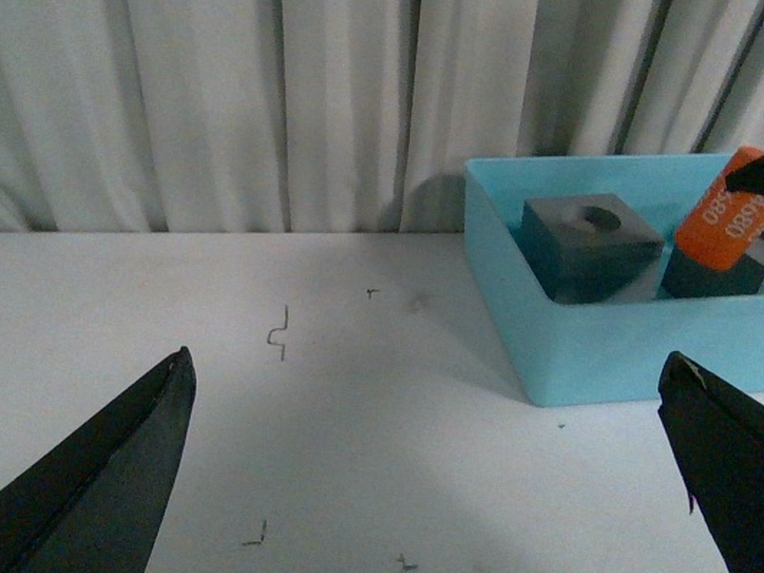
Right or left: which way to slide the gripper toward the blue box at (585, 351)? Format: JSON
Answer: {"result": "right"}
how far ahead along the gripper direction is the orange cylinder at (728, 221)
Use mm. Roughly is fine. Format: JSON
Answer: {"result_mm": 293}
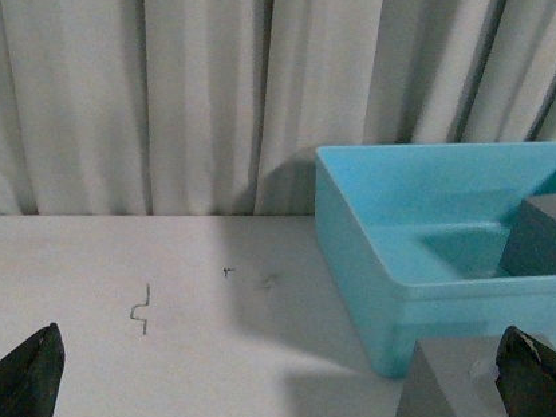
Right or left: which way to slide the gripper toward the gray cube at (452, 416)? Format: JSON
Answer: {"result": "right"}
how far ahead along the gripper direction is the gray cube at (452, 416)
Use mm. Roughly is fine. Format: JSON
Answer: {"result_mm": 130}
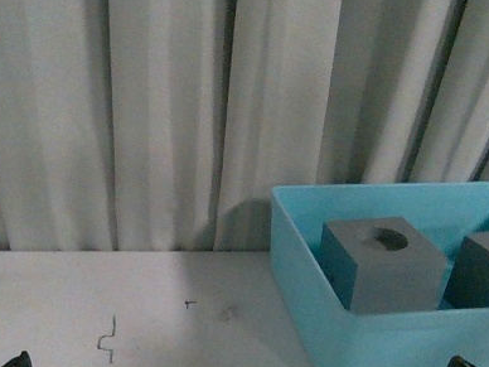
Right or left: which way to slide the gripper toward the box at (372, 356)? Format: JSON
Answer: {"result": "right"}
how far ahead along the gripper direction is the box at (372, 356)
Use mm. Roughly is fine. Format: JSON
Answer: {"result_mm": 224}
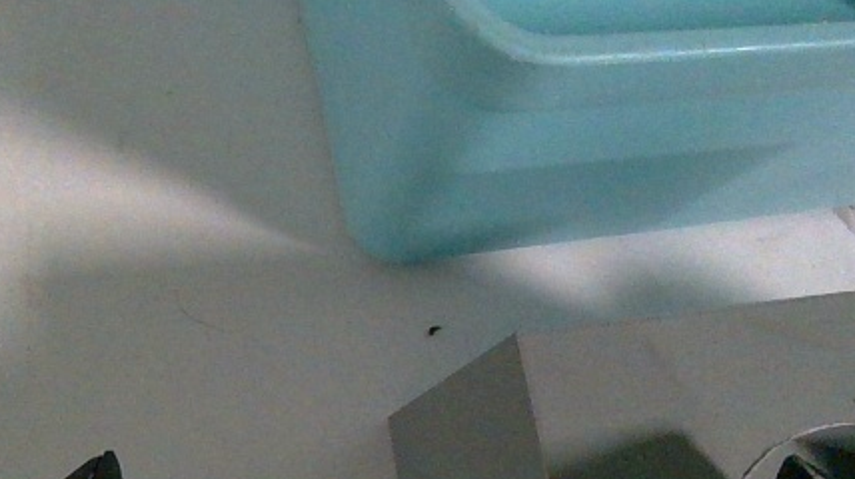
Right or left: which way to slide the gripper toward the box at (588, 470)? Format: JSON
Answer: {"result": "right"}
